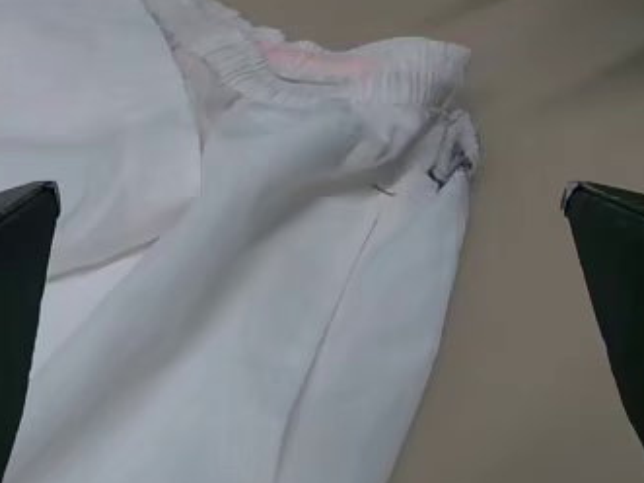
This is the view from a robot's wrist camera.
Along the optical axis, point (425, 18) is offset behind the shorts at (179, 281) by 115 mm.
Point (139, 205) has a depth from the camera of 268 mm.
Checking point (183, 287) against point (549, 131), the one with less depth is point (183, 287).
